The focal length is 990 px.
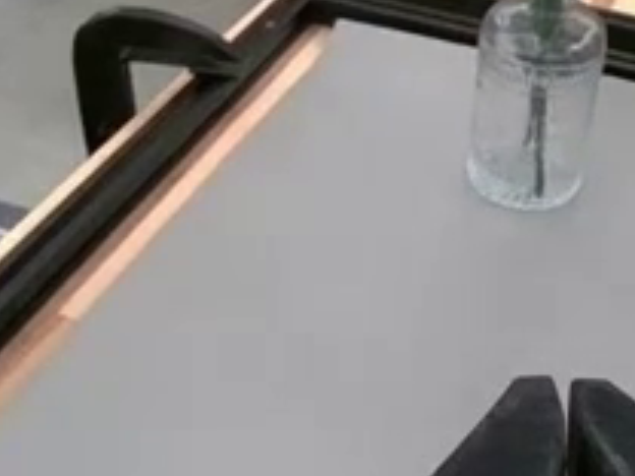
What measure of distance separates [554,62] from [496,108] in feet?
0.121

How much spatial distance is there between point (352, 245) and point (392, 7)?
23.2cm

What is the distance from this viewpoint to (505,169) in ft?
1.676

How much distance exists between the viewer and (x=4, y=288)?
1.534ft

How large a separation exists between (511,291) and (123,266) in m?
0.187

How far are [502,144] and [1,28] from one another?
2.209 m

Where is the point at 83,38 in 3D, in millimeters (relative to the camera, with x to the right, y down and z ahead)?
(-132, -116, 602)

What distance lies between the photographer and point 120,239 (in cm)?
50.9

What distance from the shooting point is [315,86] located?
2.011 ft

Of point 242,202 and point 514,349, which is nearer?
point 514,349

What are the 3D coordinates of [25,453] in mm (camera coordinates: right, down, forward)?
(-113, 86, 411)

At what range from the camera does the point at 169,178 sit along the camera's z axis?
0.545 meters

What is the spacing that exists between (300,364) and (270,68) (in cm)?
24.4

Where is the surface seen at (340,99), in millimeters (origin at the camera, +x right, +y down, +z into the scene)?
(16, -83, 601)

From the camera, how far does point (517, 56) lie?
0.474 m

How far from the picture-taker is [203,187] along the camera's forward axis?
0.539 meters

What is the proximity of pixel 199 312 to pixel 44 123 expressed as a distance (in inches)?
71.67

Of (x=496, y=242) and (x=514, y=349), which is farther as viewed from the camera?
(x=496, y=242)

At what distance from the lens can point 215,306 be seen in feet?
1.549

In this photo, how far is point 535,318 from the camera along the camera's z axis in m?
0.458
